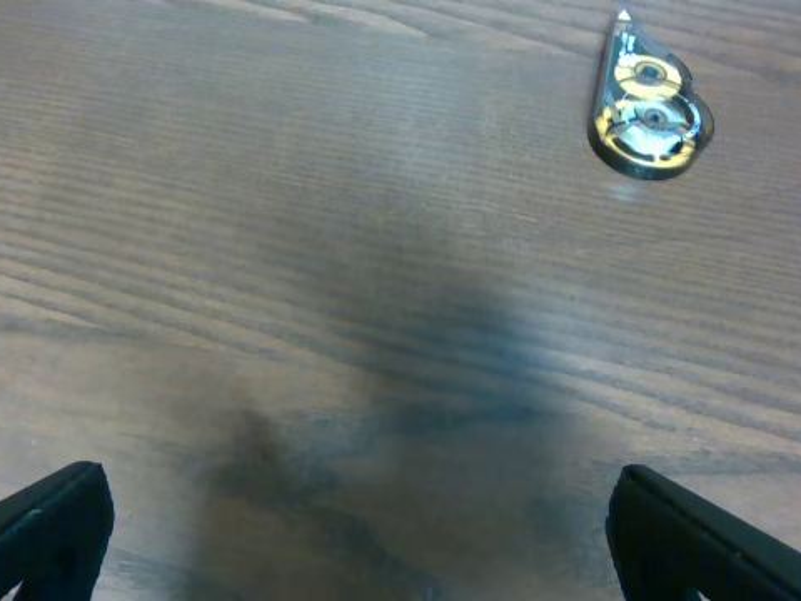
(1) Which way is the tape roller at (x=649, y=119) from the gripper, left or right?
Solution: right
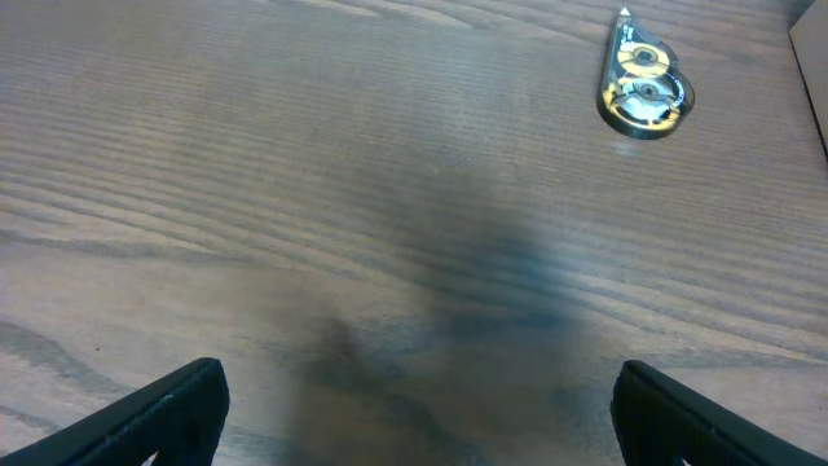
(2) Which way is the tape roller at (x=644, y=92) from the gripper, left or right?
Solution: right
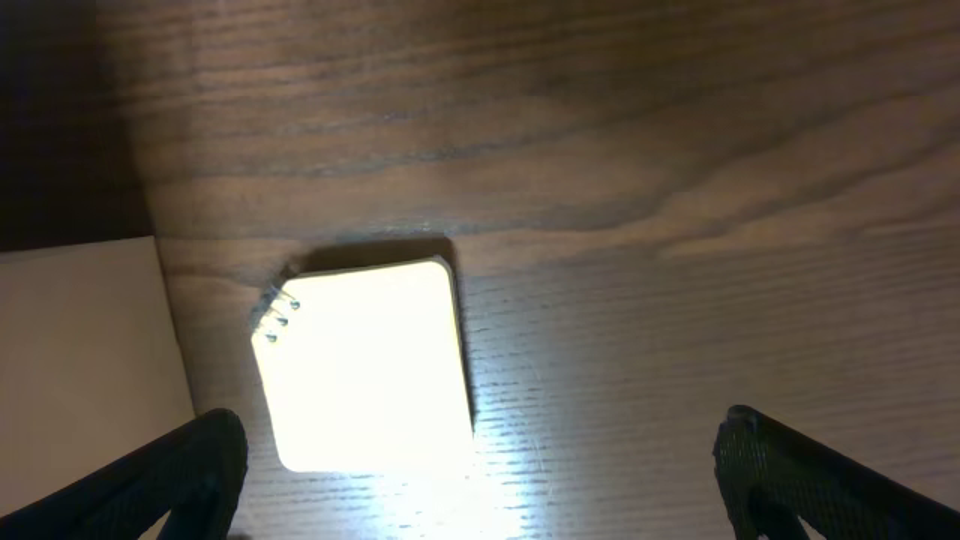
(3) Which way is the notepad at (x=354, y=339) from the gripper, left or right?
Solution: left
